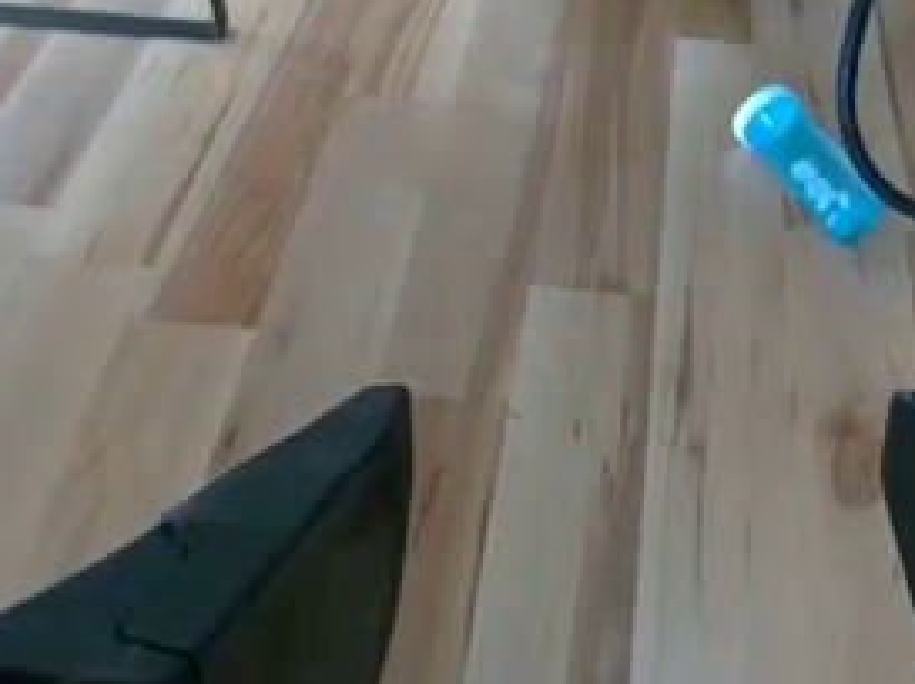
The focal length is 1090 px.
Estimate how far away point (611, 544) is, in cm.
31.9
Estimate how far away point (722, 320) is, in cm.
37.4
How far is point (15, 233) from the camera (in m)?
0.392
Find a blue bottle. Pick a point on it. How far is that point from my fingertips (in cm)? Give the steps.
Where the fingertips would meet: at (670, 444), depth ≈ 11.0 cm
Blue bottle: at (809, 172), depth ≈ 40.2 cm
Ahead = object depth - fingertip depth = 40.2 - 11.0 = 29.2 cm
Right of the fingertips ≈ 7.9 cm
Down from the fingertips ≈ -4.9 cm
Straight-line distance = √(ahead² + right² + down²) = √(29.2² + 7.9² + (-4.9)²) = 30.6 cm
